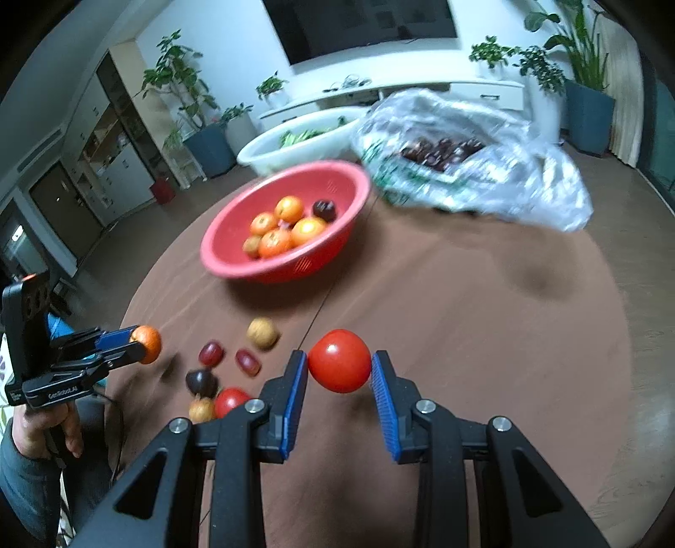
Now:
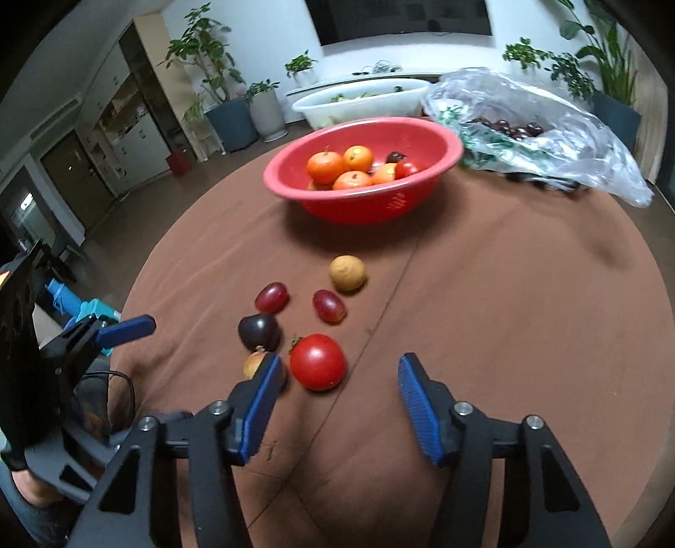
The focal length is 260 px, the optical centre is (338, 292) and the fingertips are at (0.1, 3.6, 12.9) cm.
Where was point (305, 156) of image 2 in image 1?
[236, 220]
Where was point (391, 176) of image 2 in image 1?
[305, 236]
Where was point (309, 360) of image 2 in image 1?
[225, 408]
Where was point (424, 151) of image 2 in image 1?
[344, 197]
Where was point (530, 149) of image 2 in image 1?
[448, 180]
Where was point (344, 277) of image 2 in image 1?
[256, 338]
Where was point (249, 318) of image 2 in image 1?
[191, 373]
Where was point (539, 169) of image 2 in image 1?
[456, 202]
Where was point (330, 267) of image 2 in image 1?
[247, 330]
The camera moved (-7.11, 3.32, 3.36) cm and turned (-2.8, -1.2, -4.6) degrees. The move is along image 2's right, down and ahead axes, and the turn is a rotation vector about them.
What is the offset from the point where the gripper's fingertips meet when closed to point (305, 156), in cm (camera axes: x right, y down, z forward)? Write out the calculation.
Same point in image 1: (236, 220)
Lens distortion: too large to triangulate
Depth ~ 27.9 cm
Right of the camera ~ -4.0 cm
Down from the camera ~ -16.4 cm
Offset = (right, down, depth) - fingertips = (-4.0, -16.4, 27.9) - (0.1, 3.6, 12.9) = (-4.1, -20.0, 15.0) cm
If I closed now, would that point be between the fingertips? no
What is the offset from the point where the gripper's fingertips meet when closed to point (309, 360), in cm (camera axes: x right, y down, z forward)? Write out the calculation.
Same point in image 1: (225, 408)
Lens distortion: too large to triangulate
Depth ~ 13.8 cm
Right of the camera = (x - centre x) * depth / focal length = (309 - 338) * 13.8 / 260 = -1.5 cm
Down from the camera = (y - centre y) * depth / focal length = (360 - 292) * 13.8 / 260 = 3.6 cm
Offset = (right, down, depth) - fingertips = (-1.5, 3.6, 13.8) - (0.1, 3.6, 12.9) = (-1.6, 0.0, 0.9) cm
If I closed now, would that point be between the fingertips? maybe
